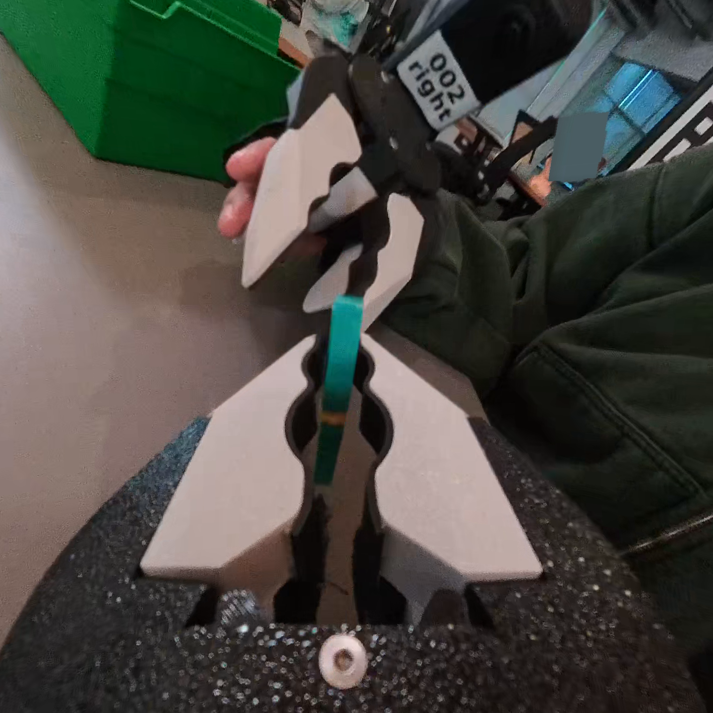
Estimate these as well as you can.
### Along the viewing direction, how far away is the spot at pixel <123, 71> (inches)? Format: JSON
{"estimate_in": 9.4}

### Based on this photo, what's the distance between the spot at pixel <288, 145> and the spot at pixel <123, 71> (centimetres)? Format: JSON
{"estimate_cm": 16.8}

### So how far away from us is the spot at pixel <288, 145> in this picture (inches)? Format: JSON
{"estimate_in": 5.9}

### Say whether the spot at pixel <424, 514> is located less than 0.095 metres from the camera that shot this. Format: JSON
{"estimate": true}

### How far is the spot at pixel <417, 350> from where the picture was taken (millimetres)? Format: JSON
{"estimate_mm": 345}

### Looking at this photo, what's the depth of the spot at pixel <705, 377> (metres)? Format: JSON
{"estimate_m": 0.239}

